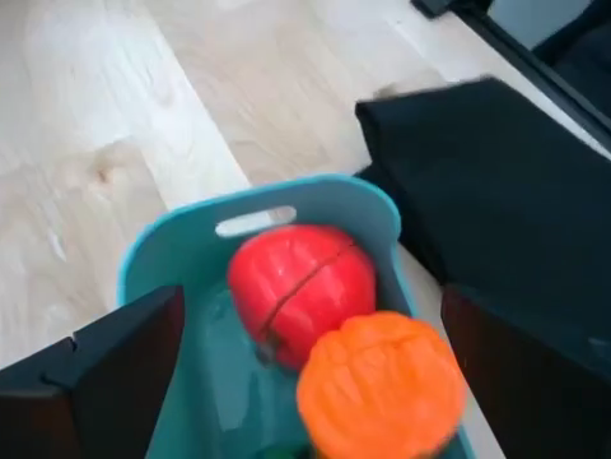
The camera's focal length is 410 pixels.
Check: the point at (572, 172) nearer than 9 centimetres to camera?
No
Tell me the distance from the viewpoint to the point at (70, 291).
Approx. 19.6 centimetres
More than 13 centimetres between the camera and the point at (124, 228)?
Yes
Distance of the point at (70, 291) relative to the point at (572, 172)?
Approx. 24.9 centimetres
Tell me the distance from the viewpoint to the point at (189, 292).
Approx. 17.9 centimetres
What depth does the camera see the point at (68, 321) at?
Approx. 18.9 centimetres
